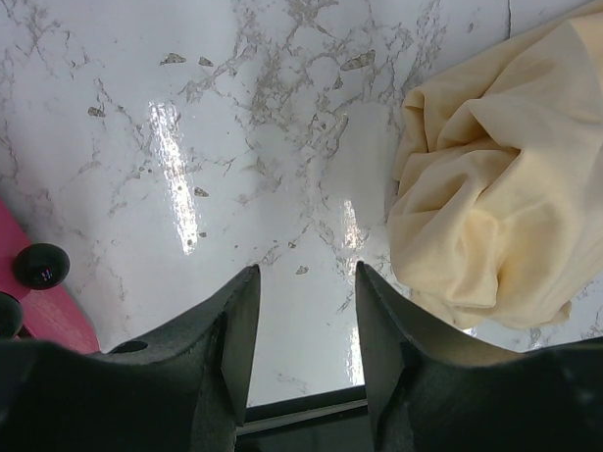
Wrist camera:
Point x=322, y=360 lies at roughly 36.2 cm from the camera.
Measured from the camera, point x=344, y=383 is 37.8 cm away.
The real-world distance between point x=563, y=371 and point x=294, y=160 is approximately 26.6 cm.
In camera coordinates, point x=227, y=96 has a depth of 26.6 cm.
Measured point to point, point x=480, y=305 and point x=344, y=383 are 19.4 cm apart.
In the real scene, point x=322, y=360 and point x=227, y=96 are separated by 24.7 cm, point to point.
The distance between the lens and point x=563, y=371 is 3.2 cm.
